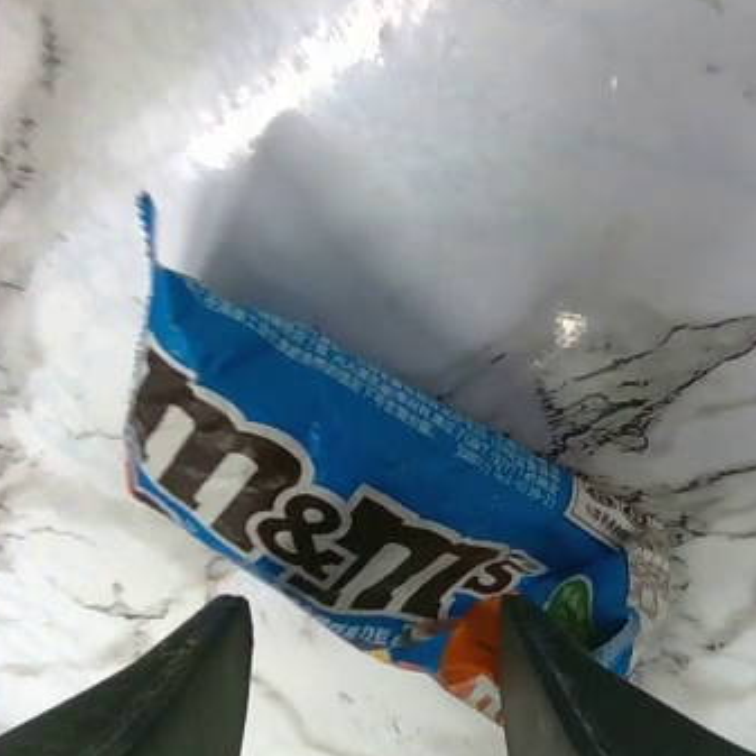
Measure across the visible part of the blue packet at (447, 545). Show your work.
Actual span ≈ 9.3 cm
Opposite edges: (140, 350), (630, 662)
Apparent span = √((630 − 140)² + (662 − 350)²) = 581 px
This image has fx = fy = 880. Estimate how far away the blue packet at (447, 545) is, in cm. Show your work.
Distance = focal length × actual span ÷ apparent span = 880 × 9.3 ÷ 581 = 14.1 cm
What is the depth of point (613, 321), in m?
0.134
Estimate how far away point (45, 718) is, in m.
0.092
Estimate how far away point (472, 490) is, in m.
0.138
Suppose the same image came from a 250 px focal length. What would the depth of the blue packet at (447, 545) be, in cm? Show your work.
Distance = focal length × actual span ÷ apparent span = 250 × 9.3 ÷ 581 = 4.0 cm
